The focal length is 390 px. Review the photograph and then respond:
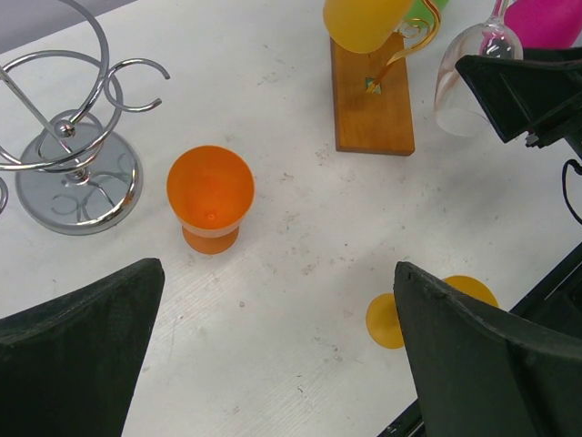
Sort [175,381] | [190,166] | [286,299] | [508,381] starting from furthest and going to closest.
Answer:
[286,299]
[175,381]
[190,166]
[508,381]

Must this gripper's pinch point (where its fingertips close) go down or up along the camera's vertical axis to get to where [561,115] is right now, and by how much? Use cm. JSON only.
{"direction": "up", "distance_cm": 9.8}

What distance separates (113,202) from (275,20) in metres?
0.382

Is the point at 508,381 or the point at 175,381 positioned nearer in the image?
the point at 508,381

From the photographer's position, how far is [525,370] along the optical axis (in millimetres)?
65

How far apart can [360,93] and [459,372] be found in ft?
1.856

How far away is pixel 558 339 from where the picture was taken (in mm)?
77

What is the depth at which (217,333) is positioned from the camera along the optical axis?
0.496 metres

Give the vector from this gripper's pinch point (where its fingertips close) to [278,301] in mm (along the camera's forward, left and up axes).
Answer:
(371, 11, -91)

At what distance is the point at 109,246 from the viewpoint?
0.496 meters

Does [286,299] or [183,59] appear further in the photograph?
[183,59]

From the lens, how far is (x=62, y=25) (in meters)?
0.554

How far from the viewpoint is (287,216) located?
0.553 meters

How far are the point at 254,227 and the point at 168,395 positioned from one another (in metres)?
0.234

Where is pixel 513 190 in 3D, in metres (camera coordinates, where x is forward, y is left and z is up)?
(0.638, -0.363, 0.045)

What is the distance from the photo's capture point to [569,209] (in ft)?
2.135

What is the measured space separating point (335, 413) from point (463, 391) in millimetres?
462

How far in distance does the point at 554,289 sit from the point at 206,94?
610mm

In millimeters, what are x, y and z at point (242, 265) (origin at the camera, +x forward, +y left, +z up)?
(523, 65, -62)

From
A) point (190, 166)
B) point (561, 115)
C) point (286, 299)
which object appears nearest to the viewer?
point (561, 115)

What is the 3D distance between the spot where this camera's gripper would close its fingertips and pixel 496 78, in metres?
0.273

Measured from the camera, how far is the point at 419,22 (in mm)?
495

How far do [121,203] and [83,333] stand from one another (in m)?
0.439

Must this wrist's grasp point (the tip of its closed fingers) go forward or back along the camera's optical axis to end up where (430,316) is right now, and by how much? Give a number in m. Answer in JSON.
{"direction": "back", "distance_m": 0.041}

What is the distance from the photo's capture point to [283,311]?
1.701 ft

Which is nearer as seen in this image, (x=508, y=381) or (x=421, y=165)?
(x=508, y=381)

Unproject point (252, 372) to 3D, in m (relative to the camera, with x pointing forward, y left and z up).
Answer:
(0.492, 0.049, -0.194)
